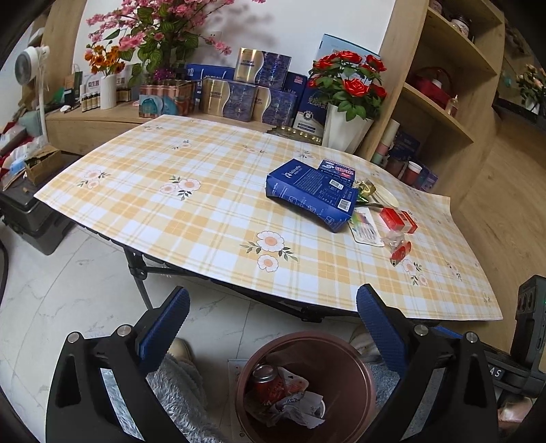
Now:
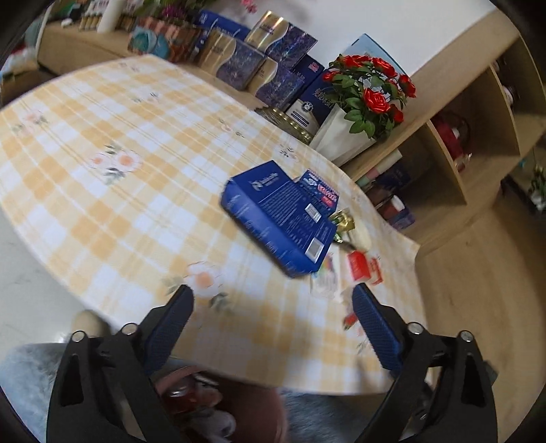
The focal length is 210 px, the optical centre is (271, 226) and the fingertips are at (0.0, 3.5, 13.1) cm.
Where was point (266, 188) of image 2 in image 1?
[295, 176]
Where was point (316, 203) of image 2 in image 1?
[337, 178]
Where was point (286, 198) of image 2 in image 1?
[312, 179]
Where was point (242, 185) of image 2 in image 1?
[278, 176]
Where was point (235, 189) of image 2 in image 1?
[273, 180]
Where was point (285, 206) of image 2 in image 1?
[313, 183]
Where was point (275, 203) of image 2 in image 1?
[305, 183]
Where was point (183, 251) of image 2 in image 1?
[250, 227]
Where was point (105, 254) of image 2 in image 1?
[194, 238]
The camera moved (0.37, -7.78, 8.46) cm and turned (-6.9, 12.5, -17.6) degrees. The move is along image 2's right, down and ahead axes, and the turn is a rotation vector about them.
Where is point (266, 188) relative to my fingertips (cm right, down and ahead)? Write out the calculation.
Match in image 1: (295, 176)
Lens distortion: small
Without the rotation = (295, 176) rotated by (6.9, -12.5, 17.6) degrees = (268, 152)
Parallax in y = 152 − 188 = -36 px
Pixels from centre = 152 − 226 = -74 px
Depth = (focal length × move down − pixels from centre × move ahead) ÷ parallax = (210 × (-7.78) − (-74) × 8.46) ÷ (-36) = (-1633.8 − (-626.04)) ÷ (-36) = -1007.76 ÷ (-36) = 28.0 cm
Right of the camera = (x − centre x) × depth ÷ focal length = (266 − 271) × 28.0 ÷ 210 = -0.7 cm
Down from the camera = (y − centre y) × depth ÷ focal length = (188 − 226) × 28.0 ÷ 210 = -5.1 cm
From the fingertips = (right, down, depth) − fingertips = (-0.7, -5.1, 28.0) − (0.0, 3.5, 13.1) = (-0.7, -8.6, 14.9) cm
If I closed now, would that point be between the fingertips? no
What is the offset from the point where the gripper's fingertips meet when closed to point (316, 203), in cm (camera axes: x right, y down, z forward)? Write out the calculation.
Match in image 1: (337, 178)
Lens distortion: small
Without the rotation = (337, 178) rotated by (6.9, -12.5, 17.6) degrees = (306, 169)
Parallax in y = 169 − 203 = -34 px
Pixels from centre = 169 − 226 = -57 px
Depth = (focal length × move down − pixels from centre × move ahead) ÷ parallax = (210 × (-7.78) − (-57) × 8.46) ÷ (-34) = (-1633.8 − (-482.22)) ÷ (-34) = -1151.58 ÷ (-34) = 33.9 cm
Right of the camera = (x − centre x) × depth ÷ focal length = (316 − 271) × 33.9 ÷ 210 = 7.3 cm
Down from the camera = (y − centre y) × depth ÷ focal length = (203 − 226) × 33.9 ÷ 210 = -3.7 cm
From the fingertips = (right, down, depth) − fingertips = (7.3, -3.7, 33.9) − (0.0, 3.5, 13.1) = (7.3, -7.2, 20.8) cm
If I closed now, would that point be between the fingertips? no
